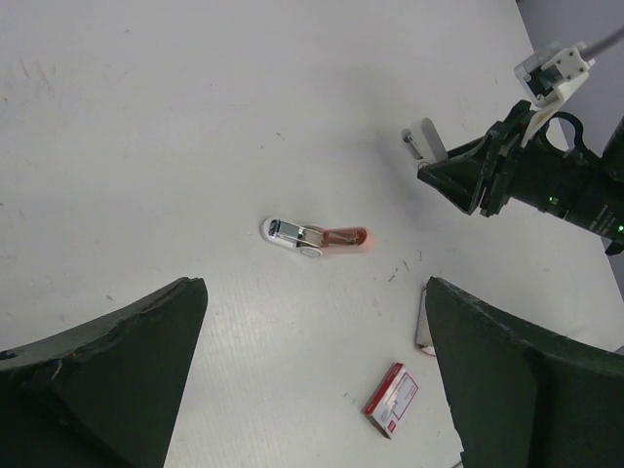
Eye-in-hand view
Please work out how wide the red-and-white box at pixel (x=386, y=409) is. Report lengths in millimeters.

38 mm.

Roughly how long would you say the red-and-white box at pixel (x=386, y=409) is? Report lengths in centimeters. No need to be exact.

7 cm.

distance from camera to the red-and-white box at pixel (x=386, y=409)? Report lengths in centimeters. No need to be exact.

39 cm.

